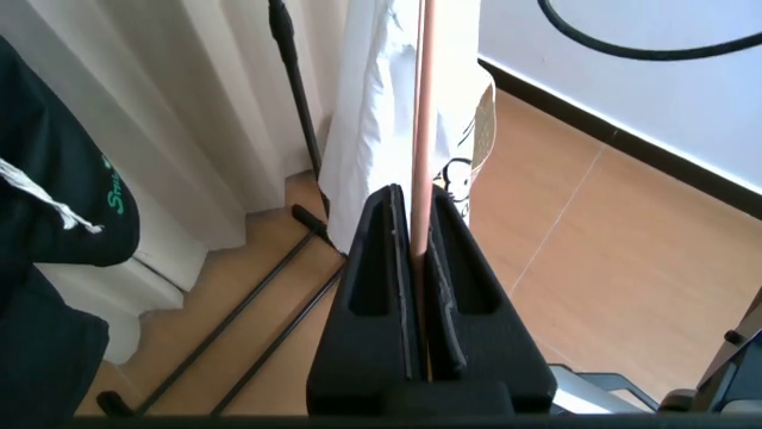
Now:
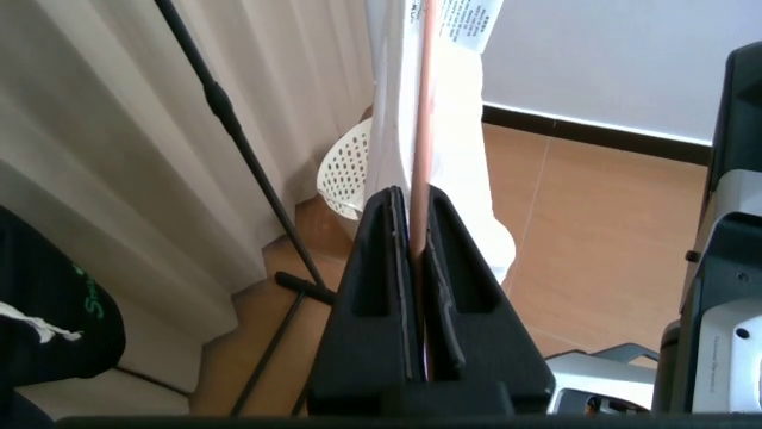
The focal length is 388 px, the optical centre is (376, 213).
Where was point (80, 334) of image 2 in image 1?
[100, 228]
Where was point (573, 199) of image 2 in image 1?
[608, 215]
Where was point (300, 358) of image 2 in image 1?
[297, 291]
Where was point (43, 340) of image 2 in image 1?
[66, 226]
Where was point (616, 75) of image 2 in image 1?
[703, 99]
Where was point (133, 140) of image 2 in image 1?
[186, 37]
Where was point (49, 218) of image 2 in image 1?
[89, 98]
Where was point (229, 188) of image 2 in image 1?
[268, 110]
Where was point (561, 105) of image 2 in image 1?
[630, 114]
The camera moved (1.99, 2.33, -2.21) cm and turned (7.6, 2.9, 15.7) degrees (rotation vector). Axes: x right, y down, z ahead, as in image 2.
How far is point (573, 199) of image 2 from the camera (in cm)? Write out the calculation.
Match in image 1: (608, 215)
Lens distortion: small
With the camera's turn undone = (608, 215) rotated by (-7.6, -2.9, -15.7) degrees = (581, 207)
Shift in x = 581 − 573 = 8 px, too small to triangulate
Estimated depth ≈ 136.8 cm
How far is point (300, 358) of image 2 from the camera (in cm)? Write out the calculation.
Match in image 1: (297, 291)
Lens distortion: small
With the camera's turn undone = (297, 291) rotated by (-7.6, -2.9, -15.7) degrees = (306, 369)
Shift in y = 369 − 358 = 11 px
Pixels from centre = 369 − 213 = 156 px
Depth = (focal length × move down − pixels from centre × move ahead) ÷ shift = (388 × 2.33 − 156 × (-2.21)) ÷ 11 = (904.04 − (-344.76)) ÷ 11 = 1248.8 ÷ 11 = 113.5 cm
